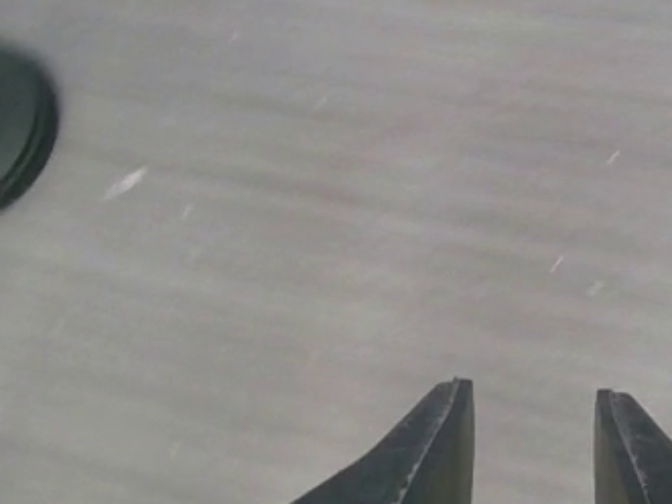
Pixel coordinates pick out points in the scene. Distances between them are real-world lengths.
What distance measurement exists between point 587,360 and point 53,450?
0.264 metres

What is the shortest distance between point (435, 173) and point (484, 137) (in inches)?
1.16

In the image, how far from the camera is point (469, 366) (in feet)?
1.283

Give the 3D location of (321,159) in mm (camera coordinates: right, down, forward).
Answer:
(-5, -46, 457)

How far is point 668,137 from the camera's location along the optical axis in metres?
0.388

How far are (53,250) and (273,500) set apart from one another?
186 millimetres

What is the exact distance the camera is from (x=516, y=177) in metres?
0.412

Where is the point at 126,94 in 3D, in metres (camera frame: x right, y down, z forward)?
(-0.108, -0.084, 0.519)

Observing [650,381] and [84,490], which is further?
[84,490]

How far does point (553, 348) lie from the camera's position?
0.378 metres

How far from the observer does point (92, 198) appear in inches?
19.85

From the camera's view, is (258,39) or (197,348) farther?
(258,39)

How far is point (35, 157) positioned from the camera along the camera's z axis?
0.518 m

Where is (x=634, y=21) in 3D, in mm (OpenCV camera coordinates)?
(144, -113, 414)

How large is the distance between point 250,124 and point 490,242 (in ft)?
0.486

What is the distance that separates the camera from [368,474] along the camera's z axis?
10.2 centimetres

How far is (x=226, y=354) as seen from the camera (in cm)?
44.2

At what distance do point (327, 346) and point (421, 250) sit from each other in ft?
0.205

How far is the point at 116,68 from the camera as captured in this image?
1.731ft

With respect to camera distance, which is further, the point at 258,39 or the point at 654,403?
the point at 258,39

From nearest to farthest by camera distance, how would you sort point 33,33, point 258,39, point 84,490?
1. point 84,490
2. point 258,39
3. point 33,33

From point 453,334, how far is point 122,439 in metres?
0.169

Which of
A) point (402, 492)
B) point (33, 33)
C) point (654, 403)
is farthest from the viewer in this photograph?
point (33, 33)
